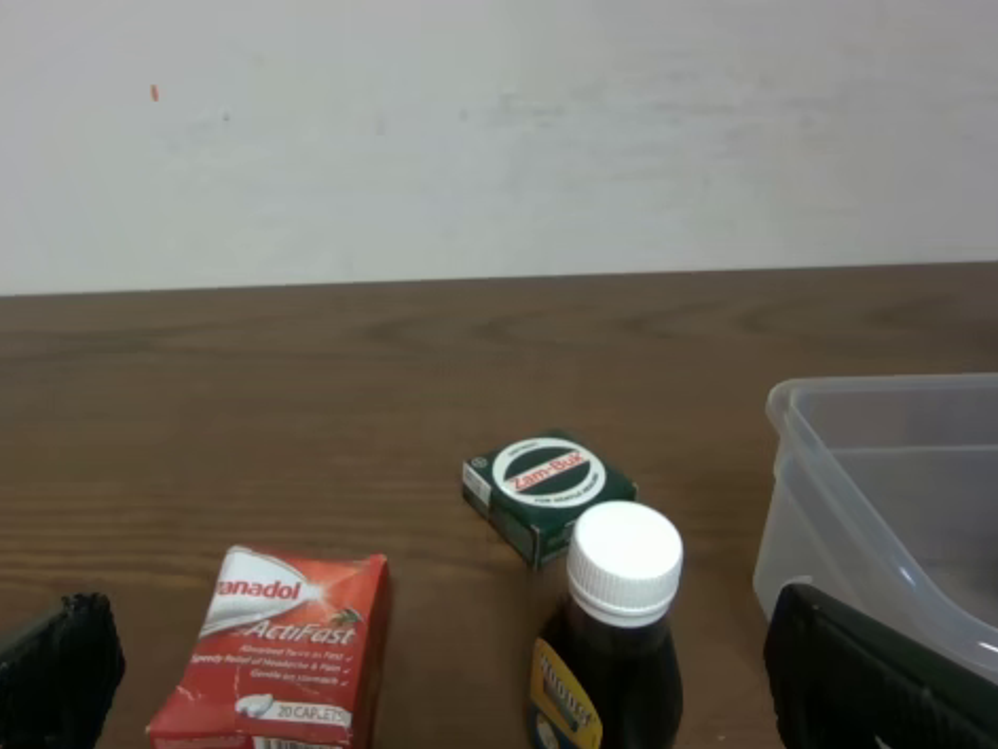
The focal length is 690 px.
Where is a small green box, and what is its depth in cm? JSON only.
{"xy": [536, 483], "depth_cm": 34.1}
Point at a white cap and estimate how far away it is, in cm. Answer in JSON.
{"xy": [624, 559], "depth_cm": 18.1}
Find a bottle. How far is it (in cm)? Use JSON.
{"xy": [605, 690], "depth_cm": 19.8}
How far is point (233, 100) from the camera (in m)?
0.557
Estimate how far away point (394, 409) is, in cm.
44.9
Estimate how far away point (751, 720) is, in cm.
25.7
